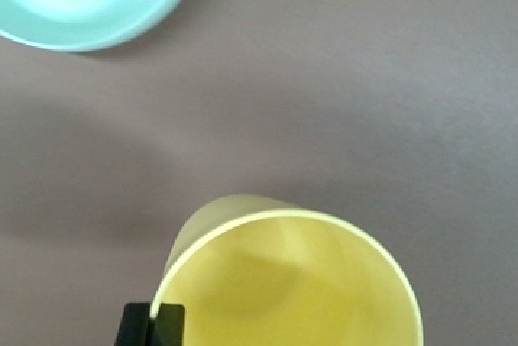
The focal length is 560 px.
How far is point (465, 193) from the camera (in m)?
0.32
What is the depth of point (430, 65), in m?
0.30
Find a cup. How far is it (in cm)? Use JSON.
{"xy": [291, 294], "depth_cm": 23.5}
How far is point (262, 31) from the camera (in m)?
0.29
